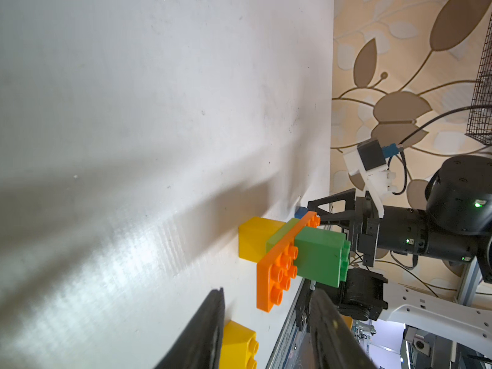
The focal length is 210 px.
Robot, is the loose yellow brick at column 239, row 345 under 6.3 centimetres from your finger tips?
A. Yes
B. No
B
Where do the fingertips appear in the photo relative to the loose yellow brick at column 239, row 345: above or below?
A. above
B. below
A
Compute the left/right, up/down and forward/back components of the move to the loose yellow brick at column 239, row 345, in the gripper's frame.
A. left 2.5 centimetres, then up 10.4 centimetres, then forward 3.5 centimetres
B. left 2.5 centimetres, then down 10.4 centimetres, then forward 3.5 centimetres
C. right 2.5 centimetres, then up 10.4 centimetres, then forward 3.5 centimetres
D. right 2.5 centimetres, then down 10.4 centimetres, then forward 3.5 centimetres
B
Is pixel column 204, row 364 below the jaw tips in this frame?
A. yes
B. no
A
